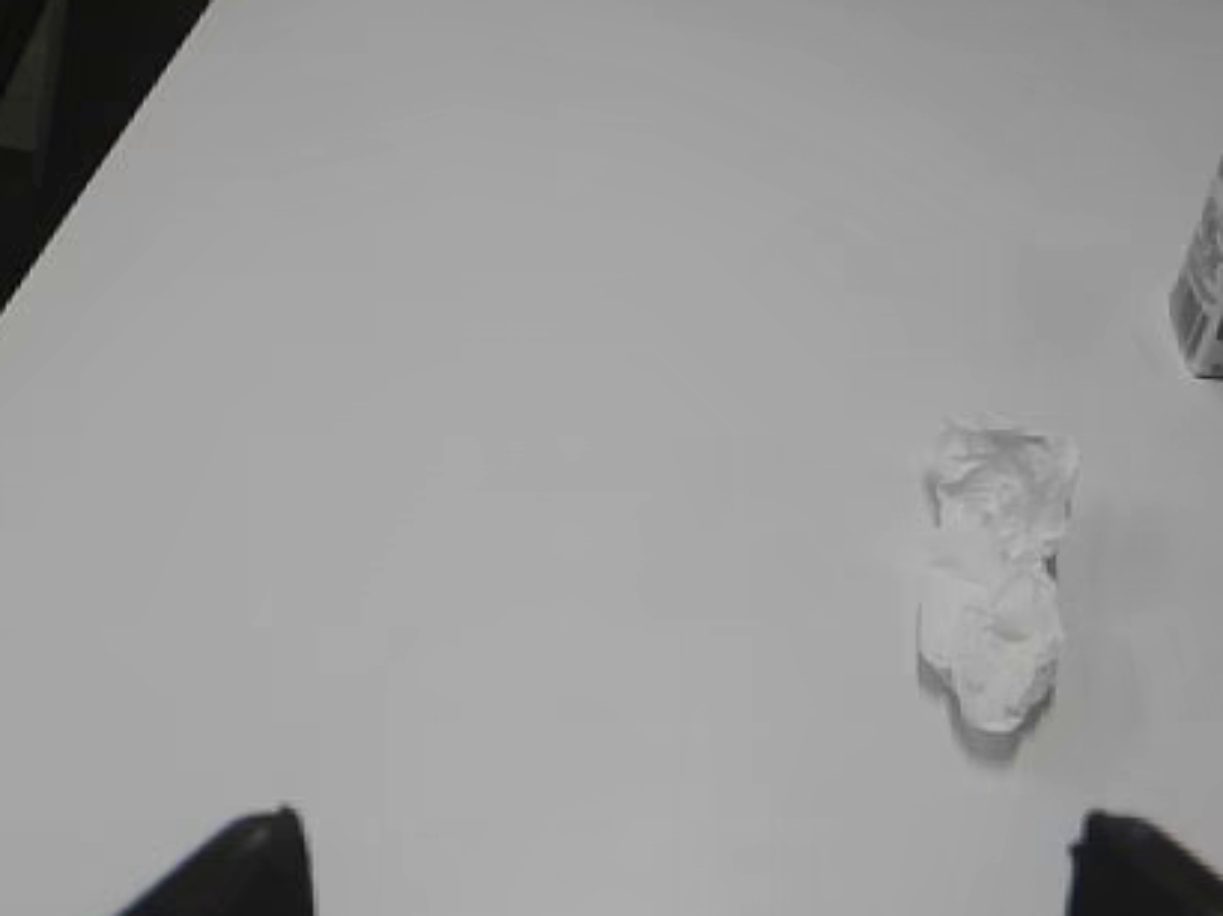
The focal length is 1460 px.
How wide is the tissue at column 1000, row 481 from the gripper's point of view? I need it in centimetres. No need to be exact. ~4 cm
What depth does the camera see the tissue at column 1000, row 481 at? I need it in centimetres. No need to be exact. ~42 cm
